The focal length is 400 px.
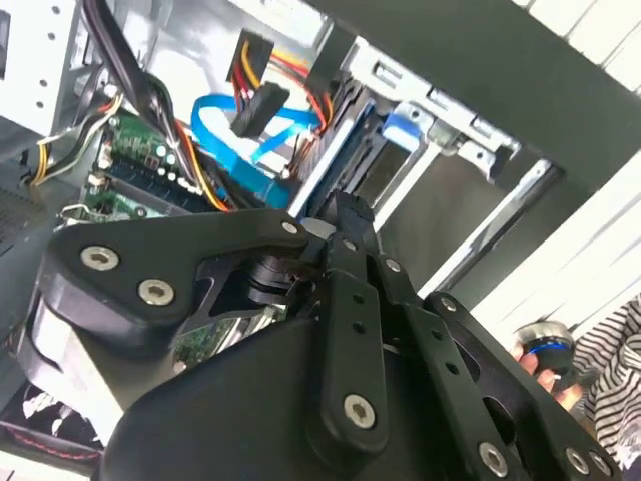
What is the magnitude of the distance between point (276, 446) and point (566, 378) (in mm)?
460

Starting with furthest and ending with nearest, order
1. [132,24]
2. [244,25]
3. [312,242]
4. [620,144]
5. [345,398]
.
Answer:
[244,25] > [132,24] > [620,144] > [312,242] > [345,398]

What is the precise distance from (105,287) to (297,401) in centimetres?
4.0

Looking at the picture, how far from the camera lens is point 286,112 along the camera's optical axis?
8.54 inches

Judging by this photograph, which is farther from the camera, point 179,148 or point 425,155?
point 179,148

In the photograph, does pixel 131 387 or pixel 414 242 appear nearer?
pixel 131 387

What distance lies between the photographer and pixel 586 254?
0.39 meters

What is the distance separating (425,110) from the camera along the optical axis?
16.8 cm

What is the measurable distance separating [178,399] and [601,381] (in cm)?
78.1

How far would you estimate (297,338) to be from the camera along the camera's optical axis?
3.32 inches

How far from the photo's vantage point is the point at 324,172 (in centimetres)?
19.8

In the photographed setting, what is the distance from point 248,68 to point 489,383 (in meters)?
0.15

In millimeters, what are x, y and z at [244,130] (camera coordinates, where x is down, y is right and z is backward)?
(-40, -28, -150)

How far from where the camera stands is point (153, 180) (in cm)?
33.3

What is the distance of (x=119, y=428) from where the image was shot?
0.183 ft

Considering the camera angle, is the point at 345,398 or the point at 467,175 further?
the point at 467,175

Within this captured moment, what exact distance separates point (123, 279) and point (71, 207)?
1.059ft

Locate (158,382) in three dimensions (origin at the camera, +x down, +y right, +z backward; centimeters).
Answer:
(2.6, -2.9, -7.1)

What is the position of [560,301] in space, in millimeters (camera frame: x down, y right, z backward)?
(69, 261, -426)

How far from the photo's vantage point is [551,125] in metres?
0.15

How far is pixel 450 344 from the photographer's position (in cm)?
9.6

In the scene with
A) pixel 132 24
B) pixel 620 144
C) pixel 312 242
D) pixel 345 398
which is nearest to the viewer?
pixel 345 398
